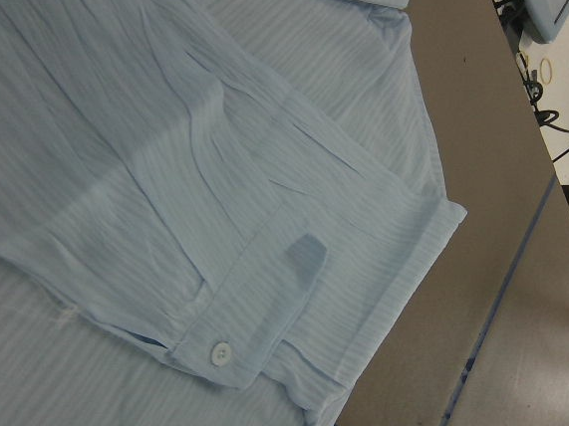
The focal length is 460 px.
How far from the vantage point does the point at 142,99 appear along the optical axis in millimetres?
223

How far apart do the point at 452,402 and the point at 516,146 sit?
10.53 inches

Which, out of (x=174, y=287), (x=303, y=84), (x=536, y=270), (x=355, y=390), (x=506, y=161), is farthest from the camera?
(x=536, y=270)

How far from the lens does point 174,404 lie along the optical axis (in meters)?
0.24

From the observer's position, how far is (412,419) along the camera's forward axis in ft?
1.25

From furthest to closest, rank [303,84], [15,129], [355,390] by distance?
[355,390] > [303,84] > [15,129]

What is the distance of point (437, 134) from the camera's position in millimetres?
390

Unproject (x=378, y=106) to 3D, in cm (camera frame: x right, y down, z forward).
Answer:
(6.8, -7.8, 33.6)

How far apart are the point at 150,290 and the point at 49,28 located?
0.12 metres

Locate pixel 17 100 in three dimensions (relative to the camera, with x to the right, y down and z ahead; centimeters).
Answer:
(-10.8, -4.6, 19.0)

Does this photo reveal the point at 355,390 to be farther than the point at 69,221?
Yes

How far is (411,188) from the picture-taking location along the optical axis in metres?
0.36

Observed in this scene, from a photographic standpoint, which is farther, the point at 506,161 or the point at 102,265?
the point at 506,161

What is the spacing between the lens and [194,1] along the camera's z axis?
24.0cm

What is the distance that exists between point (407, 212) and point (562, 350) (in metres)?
0.39

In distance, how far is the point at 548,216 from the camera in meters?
0.54

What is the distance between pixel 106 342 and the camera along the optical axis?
219 millimetres

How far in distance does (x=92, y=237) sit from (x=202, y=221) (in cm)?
5.6

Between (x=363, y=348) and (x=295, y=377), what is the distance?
0.06 m

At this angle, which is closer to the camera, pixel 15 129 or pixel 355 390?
pixel 15 129

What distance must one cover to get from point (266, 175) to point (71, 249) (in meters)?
0.11

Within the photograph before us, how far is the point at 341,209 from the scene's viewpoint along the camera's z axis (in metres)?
0.31

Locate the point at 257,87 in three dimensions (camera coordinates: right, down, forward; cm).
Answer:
(-1.5, -7.2, 26.6)
